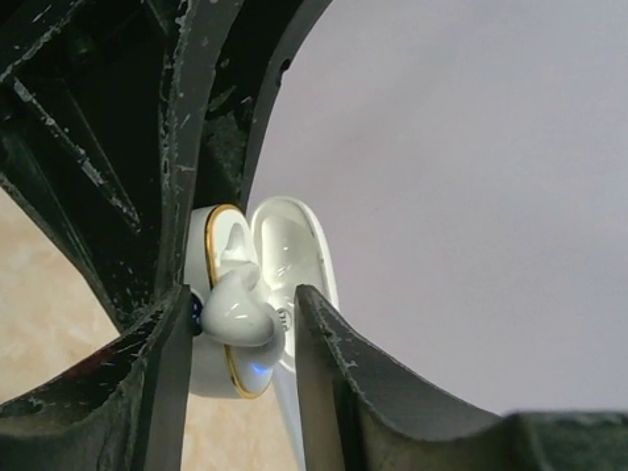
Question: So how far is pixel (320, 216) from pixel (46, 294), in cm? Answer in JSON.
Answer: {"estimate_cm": 33.4}

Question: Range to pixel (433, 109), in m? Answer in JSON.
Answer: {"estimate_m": 0.620}

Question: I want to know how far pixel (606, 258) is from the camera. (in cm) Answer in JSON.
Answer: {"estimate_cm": 55.7}

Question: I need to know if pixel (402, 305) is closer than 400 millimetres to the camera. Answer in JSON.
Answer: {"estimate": false}

